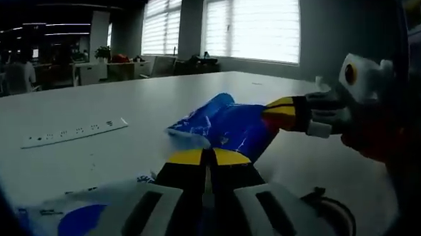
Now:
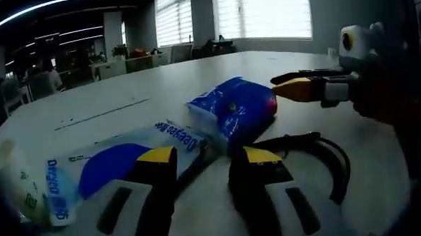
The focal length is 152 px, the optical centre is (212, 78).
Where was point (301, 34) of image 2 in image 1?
[289, 59]
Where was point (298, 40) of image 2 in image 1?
[284, 65]
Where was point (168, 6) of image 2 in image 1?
[157, 14]
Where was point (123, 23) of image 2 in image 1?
[110, 24]
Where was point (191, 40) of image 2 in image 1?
[175, 52]
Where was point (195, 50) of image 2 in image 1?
[178, 63]
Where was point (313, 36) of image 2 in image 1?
[300, 62]
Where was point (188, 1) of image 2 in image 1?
[178, 12]
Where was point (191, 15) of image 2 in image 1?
[178, 27]
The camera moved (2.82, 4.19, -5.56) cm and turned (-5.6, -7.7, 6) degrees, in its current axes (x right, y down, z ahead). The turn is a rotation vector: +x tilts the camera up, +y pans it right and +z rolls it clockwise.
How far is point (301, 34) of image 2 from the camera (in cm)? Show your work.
Match in image 1: (289, 59)
Lens distortion: too large to triangulate
Depth ~ 178.2 cm
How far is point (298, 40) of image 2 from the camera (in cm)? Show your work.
Match in image 1: (284, 65)
Lens distortion: too large to triangulate
Depth ~ 180.7 cm
